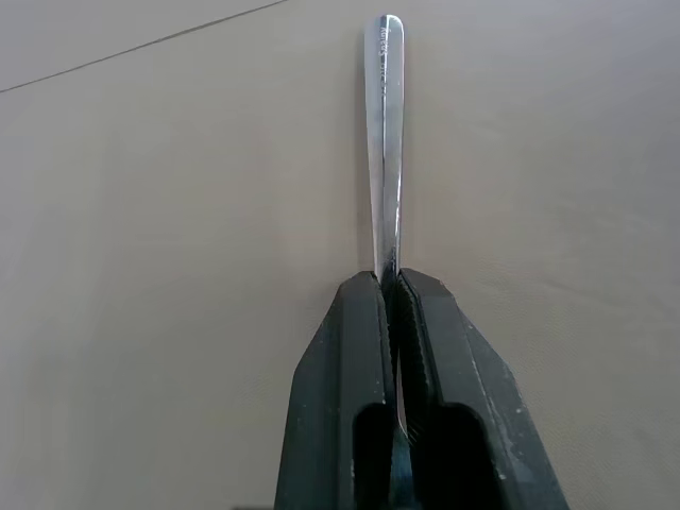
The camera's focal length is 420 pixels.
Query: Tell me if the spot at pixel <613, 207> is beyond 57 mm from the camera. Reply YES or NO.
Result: YES
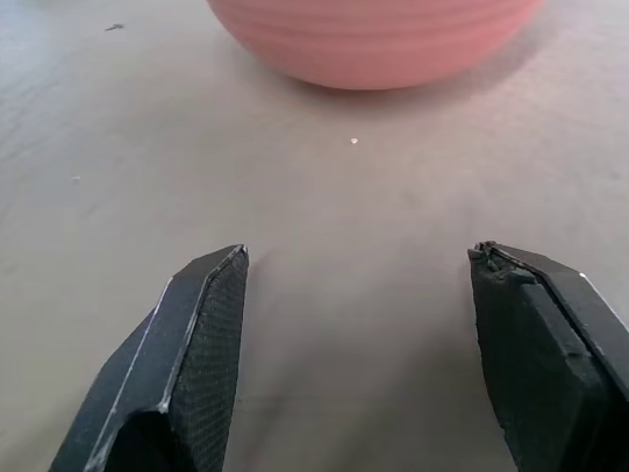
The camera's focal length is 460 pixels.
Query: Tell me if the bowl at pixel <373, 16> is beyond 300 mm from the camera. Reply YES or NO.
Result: NO
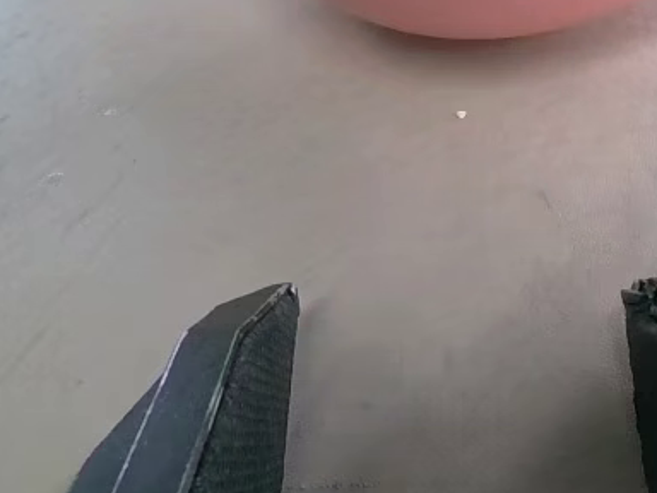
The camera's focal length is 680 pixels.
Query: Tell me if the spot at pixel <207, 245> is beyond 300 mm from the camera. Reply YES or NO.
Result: NO
